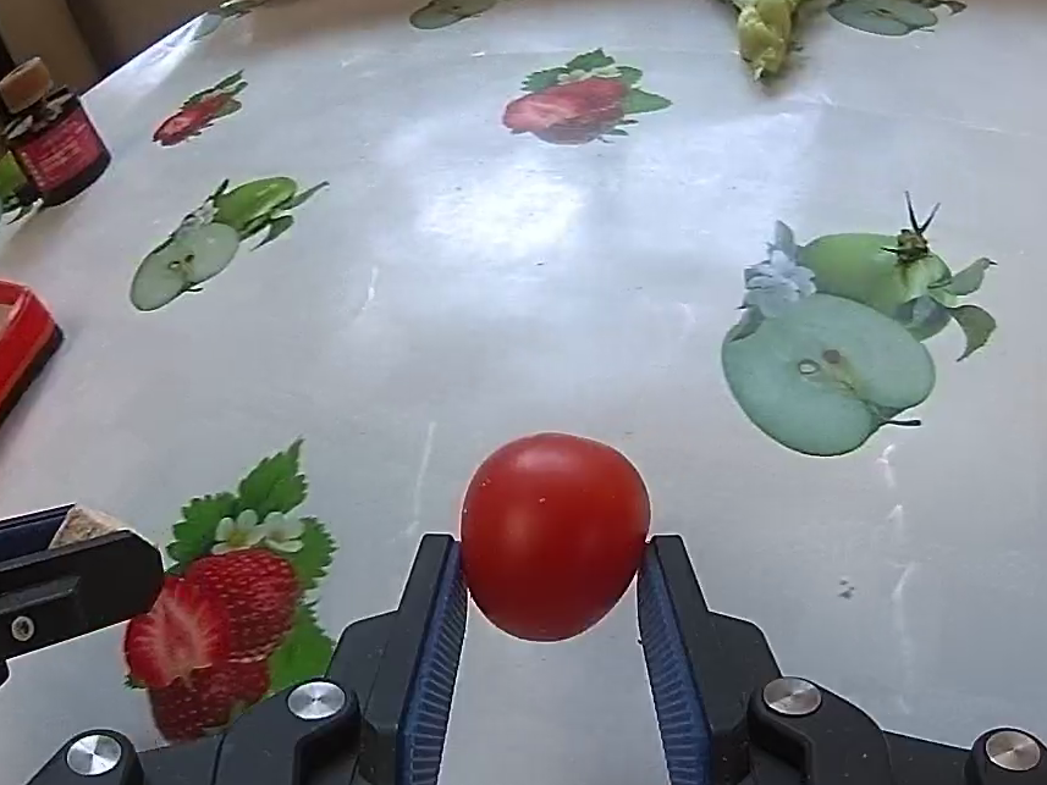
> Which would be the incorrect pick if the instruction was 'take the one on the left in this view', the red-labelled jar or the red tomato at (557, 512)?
the red tomato
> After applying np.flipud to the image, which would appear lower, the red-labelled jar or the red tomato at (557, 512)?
the red-labelled jar
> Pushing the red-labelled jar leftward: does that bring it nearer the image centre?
no
